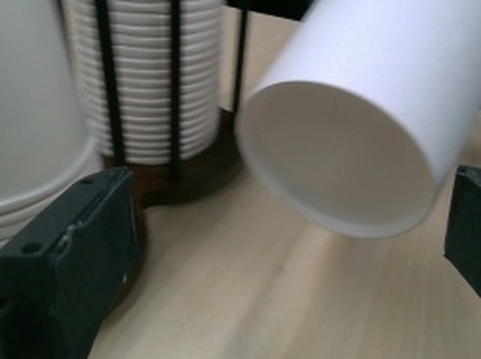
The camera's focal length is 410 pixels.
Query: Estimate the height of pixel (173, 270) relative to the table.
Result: ~0.0 cm
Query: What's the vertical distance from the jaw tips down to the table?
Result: ~7.4 cm
